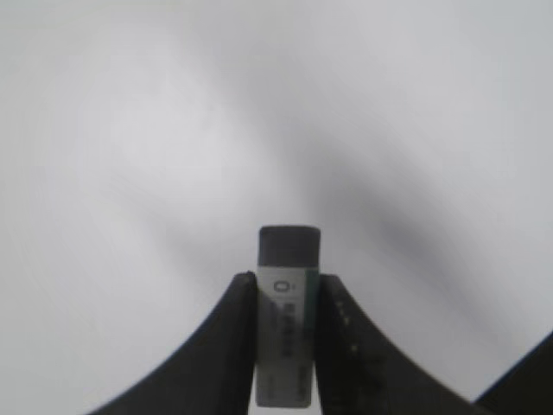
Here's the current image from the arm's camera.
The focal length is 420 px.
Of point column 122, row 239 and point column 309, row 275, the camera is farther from point column 122, row 239.
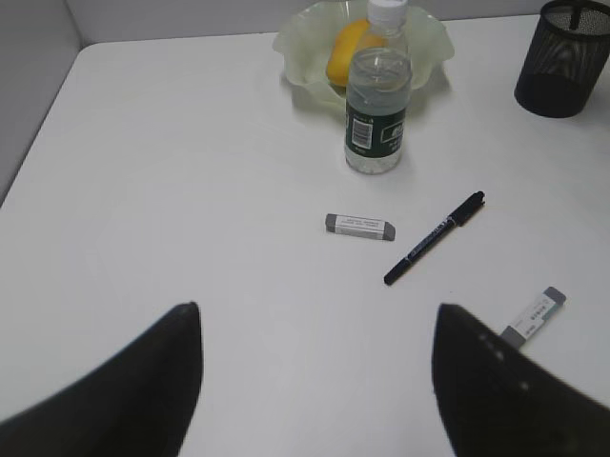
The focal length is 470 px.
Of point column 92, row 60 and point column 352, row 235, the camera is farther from point column 92, row 60.
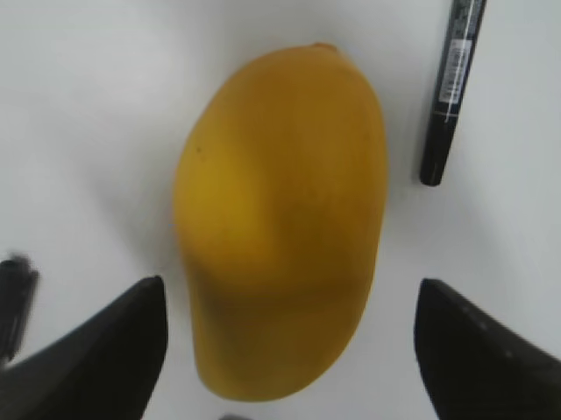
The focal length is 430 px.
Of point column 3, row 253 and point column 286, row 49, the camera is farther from point column 3, row 253.
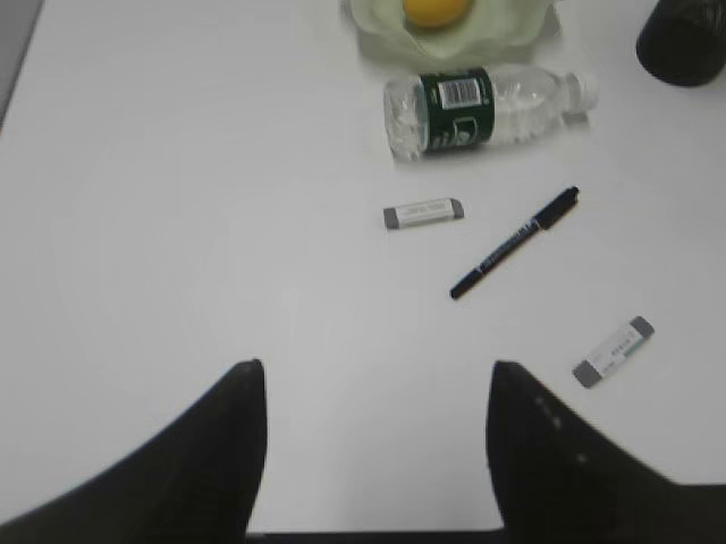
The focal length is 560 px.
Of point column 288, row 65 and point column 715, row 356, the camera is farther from point column 288, row 65.
